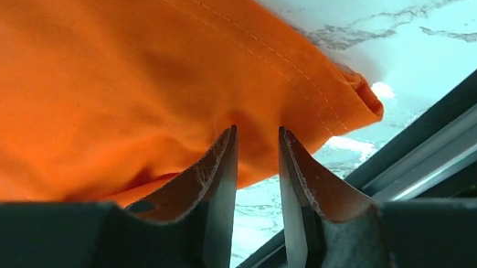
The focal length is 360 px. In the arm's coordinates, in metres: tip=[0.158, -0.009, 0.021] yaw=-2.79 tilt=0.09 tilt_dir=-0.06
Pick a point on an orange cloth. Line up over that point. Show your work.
Orange cloth: pixel (115, 57)
Spot straight below the gripper: (258, 117)
Gap right in the picture ≈ -0.055 m
Gap up in the picture ≈ 0.031 m
Picture right, in the arm's axes = (cos(yaw), sin(yaw)) = (cos(-2.79), sin(-2.79)) = (-0.939, -0.344)
Picture up, in the arm's axes = (-sin(yaw), cos(yaw)) = (0.344, -0.939)
Move = gap right · picture right + gap up · picture up = -0.055 · (-0.939, -0.344) + 0.031 · (0.344, -0.939) = (0.062, -0.010) m
New position = tip + move = (0.158, -0.009) + (0.062, -0.010) = (0.220, -0.019) m
Distance to move = √(0.062² + (-0.010)²) = 0.063 m
Lined up already (within 0.02 m)? 0.063 ≥ 0.02, so no
